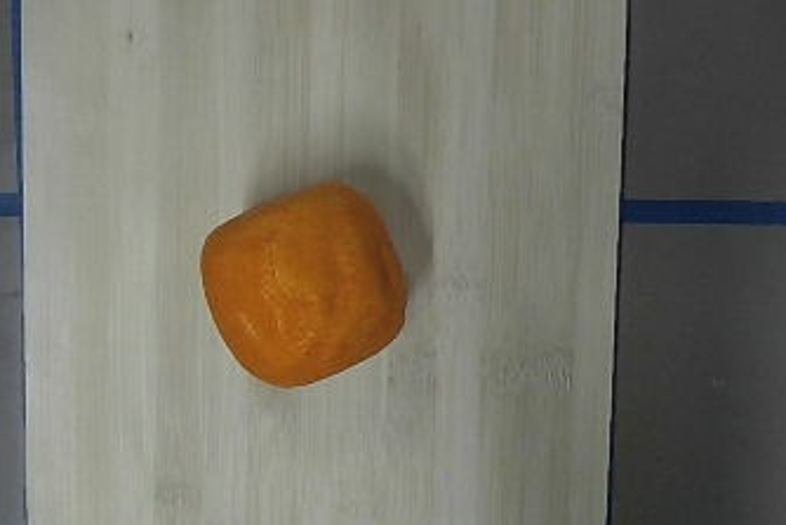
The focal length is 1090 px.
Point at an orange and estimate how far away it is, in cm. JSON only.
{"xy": [307, 290], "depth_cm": 38.2}
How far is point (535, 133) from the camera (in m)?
0.451
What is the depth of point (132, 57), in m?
0.444
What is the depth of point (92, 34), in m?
0.443
